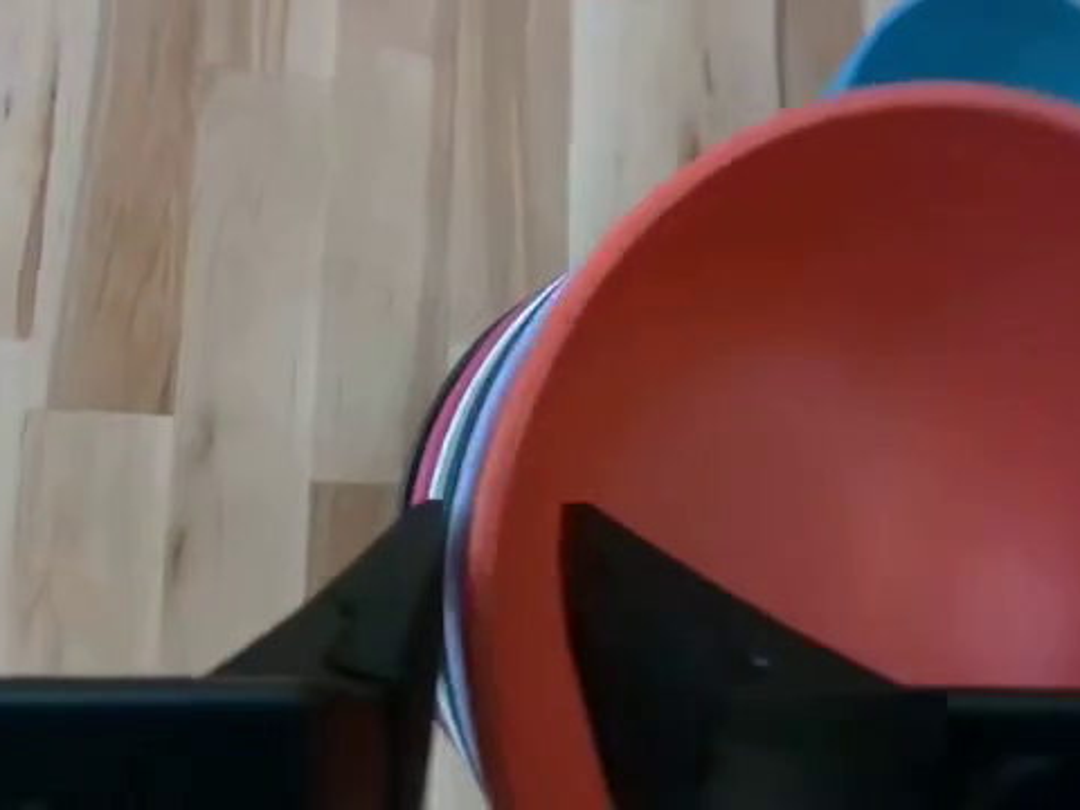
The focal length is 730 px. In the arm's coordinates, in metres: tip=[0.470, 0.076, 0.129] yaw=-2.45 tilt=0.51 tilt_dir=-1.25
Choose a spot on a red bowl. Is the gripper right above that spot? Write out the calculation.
Red bowl: pixel (840, 383)
Going straight down, the gripper lands at: (399, 519)
Gap right in the picture ≈ 0.079 m
Gap up in the picture ≈ 0.029 m
Picture right, in the arm's axes = (cos(yaw), sin(yaw)) = (cos(-2.45), sin(-2.45)) = (-0.770, -0.638)
Picture up, in the arm's axes = (-sin(yaw), cos(yaw)) = (0.638, -0.770)
Move = gap right · picture right + gap up · picture up = 0.079 · (-0.770, -0.638) + 0.029 · (0.638, -0.770) = (-0.042, -0.073) m
Goal = tip + move = (0.470, 0.076) + (-0.042, -0.073) = (0.428, 0.003) m
Distance to move = √((-0.042)² + (-0.073)²) = 0.084 m
Lined up (within 0.02 m)? 0.084 ≥ 0.02, so no
